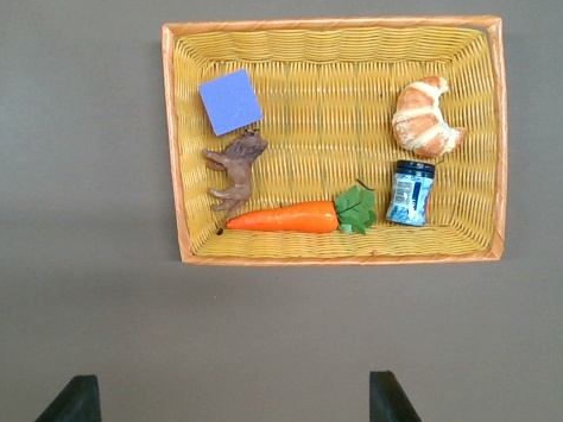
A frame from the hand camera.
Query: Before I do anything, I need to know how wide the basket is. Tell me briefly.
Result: 394 mm or so.
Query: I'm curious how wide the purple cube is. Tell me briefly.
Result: Something like 57 mm.
